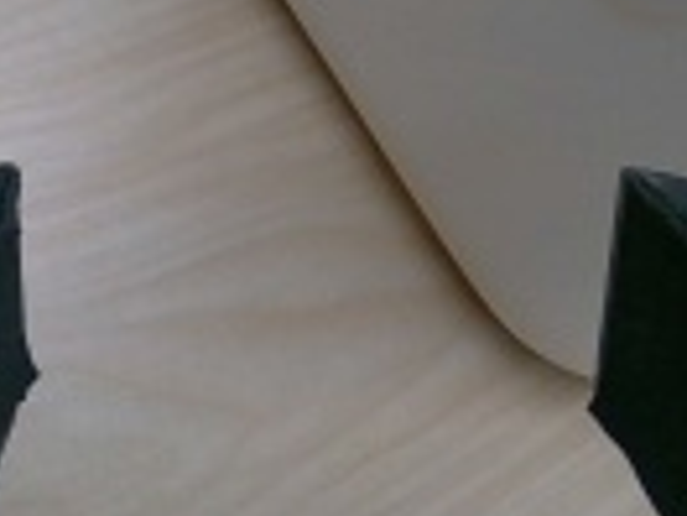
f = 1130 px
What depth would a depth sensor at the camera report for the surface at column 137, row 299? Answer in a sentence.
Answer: Seen from the camera, the surface at column 137, row 299 lies at a depth of 20.9 centimeters.
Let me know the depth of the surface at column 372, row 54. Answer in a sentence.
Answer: From where the picture was taken, the surface at column 372, row 54 is about 22.4 centimeters away.
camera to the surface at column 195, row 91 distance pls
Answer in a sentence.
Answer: Measured from the camera, the surface at column 195, row 91 is 23.7 centimeters away.
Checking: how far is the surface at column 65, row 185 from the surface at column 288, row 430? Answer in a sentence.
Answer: As the crow flies, the surface at column 65, row 185 to the surface at column 288, row 430 is 6.4 centimeters.
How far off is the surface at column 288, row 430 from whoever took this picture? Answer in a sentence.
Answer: Along the camera's viewing axis, the surface at column 288, row 430 is 20.8 centimeters out.
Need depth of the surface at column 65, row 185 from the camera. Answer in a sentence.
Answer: Along the camera's viewing axis, the surface at column 65, row 185 is 21.5 centimeters out.
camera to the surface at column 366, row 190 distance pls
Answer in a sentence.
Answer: The surface at column 366, row 190 lies at roughly 24.1 centimeters from the camera.
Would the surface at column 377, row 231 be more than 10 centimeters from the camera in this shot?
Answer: yes
